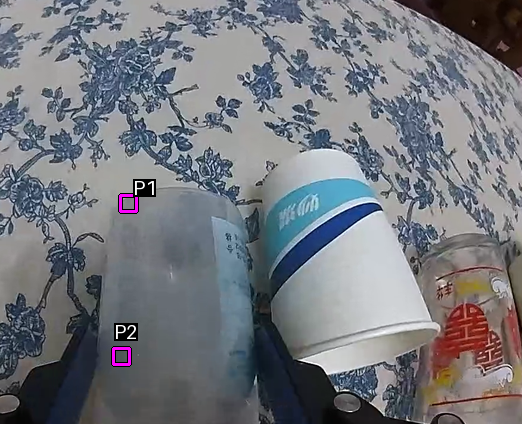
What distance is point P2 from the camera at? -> 9.8 centimeters
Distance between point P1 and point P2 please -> 5.9 centimeters
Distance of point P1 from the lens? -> 13.2 centimeters
